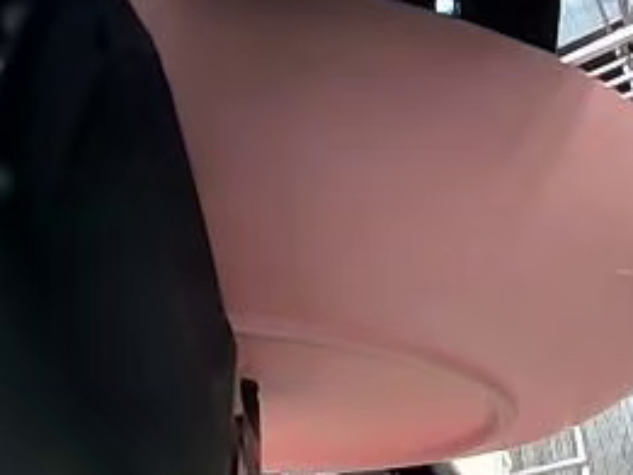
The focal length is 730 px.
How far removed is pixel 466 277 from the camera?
0.305 feet

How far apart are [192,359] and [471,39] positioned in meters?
0.047

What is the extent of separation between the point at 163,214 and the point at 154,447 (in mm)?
19

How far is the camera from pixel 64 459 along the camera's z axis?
54 mm

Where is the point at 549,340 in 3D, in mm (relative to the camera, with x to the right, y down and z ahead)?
(33, 15, 104)

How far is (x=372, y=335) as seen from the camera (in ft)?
0.300

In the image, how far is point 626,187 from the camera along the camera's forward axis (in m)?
0.097

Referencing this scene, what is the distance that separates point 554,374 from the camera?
108 mm

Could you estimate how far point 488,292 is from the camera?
0.095 m

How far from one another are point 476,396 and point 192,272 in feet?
0.190

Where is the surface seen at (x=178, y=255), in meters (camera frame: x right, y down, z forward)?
(-0.012, 0.002, 0.066)

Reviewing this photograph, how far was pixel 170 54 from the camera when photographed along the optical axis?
2.83 inches

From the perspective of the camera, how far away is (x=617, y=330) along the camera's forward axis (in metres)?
0.109

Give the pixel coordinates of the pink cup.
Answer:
(449,229)
